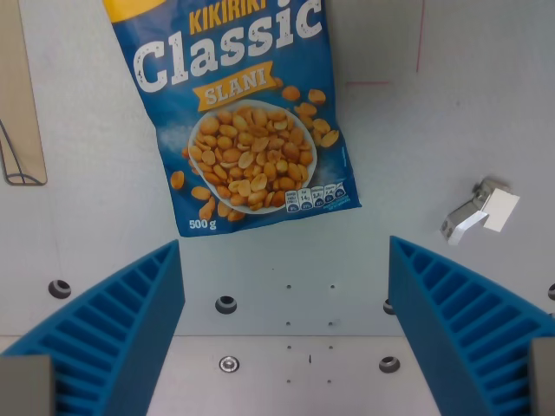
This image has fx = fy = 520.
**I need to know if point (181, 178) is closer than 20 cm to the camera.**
no

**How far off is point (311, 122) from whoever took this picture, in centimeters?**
31.4

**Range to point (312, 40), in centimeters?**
29.2

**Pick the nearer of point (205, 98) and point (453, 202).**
point (205, 98)

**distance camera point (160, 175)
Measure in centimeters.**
35.5

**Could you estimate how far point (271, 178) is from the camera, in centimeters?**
34.0

